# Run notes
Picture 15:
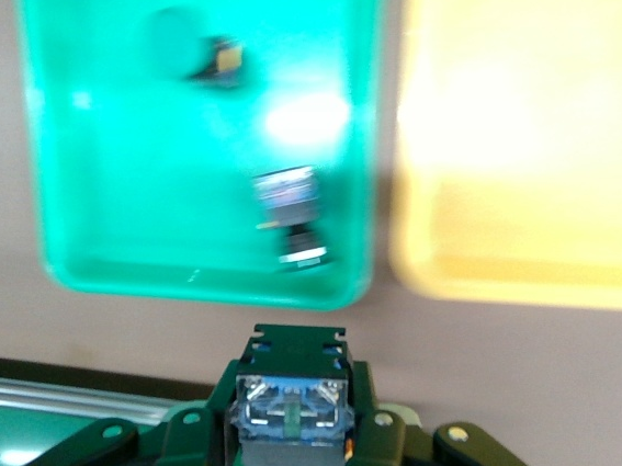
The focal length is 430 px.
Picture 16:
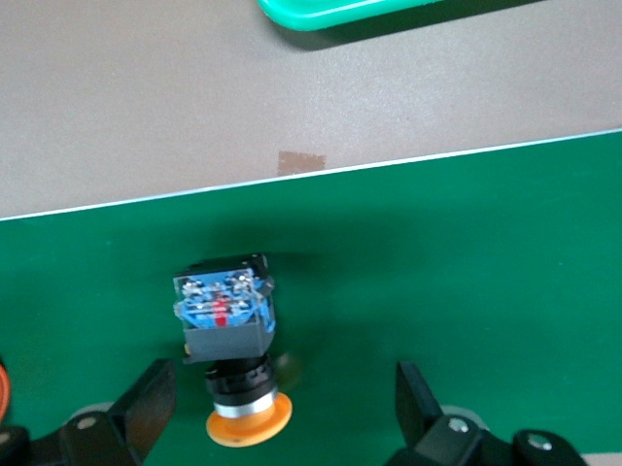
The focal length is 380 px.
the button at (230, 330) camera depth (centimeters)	15
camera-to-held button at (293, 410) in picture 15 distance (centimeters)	12
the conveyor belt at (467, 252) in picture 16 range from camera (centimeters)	16
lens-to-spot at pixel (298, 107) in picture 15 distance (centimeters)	31
